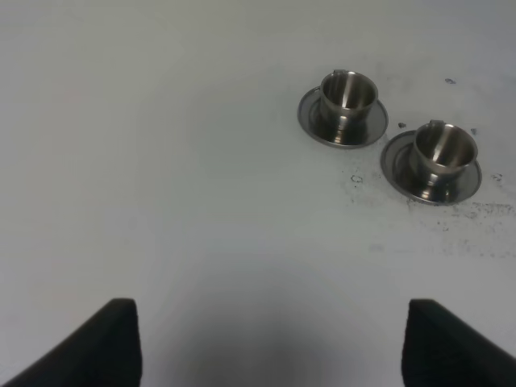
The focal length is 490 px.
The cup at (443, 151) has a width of 6.0 cm.
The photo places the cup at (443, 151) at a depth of 46.9 cm.
